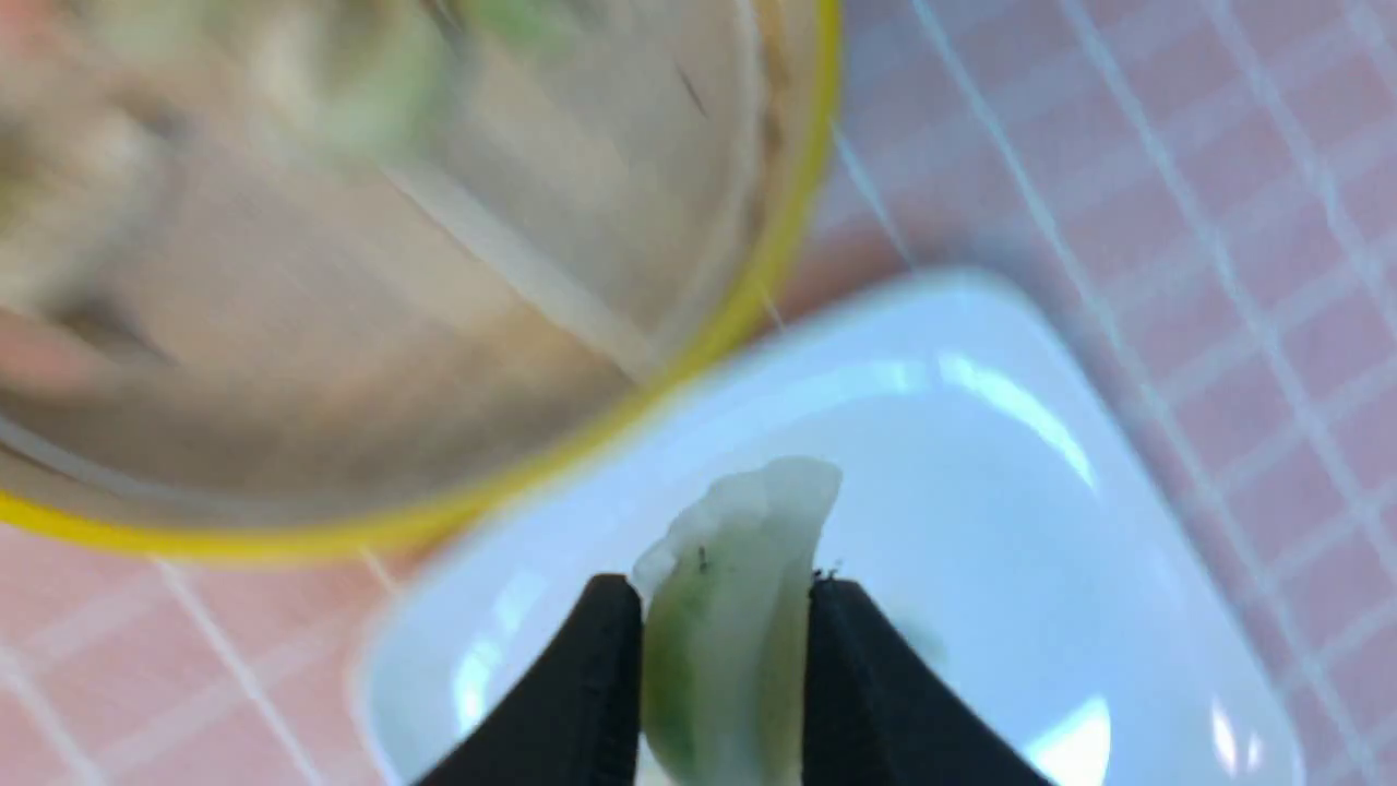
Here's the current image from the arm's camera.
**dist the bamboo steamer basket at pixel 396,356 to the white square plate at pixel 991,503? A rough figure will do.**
7 inches.

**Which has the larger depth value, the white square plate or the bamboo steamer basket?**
The white square plate.

